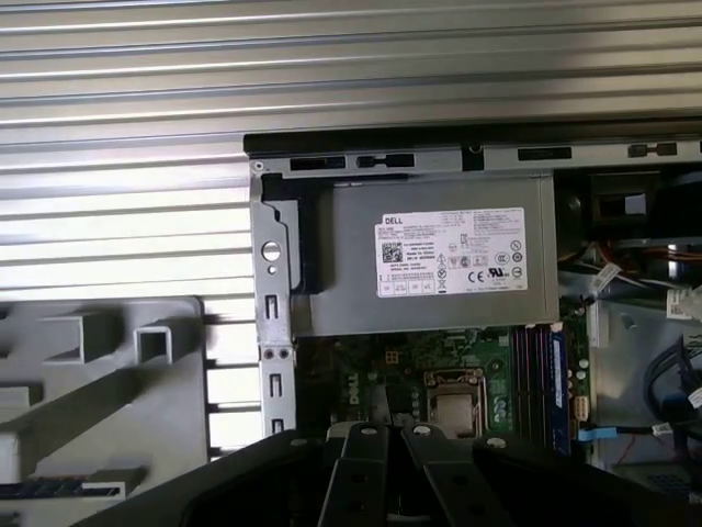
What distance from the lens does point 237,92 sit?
374 mm

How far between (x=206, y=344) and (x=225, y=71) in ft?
0.780

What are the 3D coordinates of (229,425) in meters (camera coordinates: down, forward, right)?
(0.139, 0.382, -0.108)

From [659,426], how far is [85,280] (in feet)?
1.672

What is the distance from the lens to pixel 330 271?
8.76 inches

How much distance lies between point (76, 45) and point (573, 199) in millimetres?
452

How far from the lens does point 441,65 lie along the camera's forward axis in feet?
1.221

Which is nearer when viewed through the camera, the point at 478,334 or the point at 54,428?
the point at 54,428

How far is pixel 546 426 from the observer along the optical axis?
1.189ft

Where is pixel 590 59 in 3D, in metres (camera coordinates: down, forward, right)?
(-0.180, 0.371, 0.207)

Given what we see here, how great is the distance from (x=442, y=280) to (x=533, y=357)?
0.187 m

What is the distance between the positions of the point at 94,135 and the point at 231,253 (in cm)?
15.9

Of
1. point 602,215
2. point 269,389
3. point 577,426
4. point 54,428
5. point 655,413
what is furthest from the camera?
point 655,413

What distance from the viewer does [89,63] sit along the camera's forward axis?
0.375m

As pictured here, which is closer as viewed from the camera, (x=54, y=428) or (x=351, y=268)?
(x=351, y=268)

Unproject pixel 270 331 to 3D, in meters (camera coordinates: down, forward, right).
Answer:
(0.030, 0.209, -0.039)

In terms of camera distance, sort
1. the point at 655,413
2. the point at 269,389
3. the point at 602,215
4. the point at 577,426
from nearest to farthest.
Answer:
the point at 269,389 → the point at 602,215 → the point at 577,426 → the point at 655,413

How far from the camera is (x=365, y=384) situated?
0.367 m

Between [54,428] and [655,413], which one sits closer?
[54,428]

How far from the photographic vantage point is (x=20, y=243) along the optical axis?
379 mm

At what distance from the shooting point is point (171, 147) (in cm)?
37.6

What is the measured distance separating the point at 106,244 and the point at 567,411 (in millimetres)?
410

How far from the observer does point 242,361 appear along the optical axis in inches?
15.02
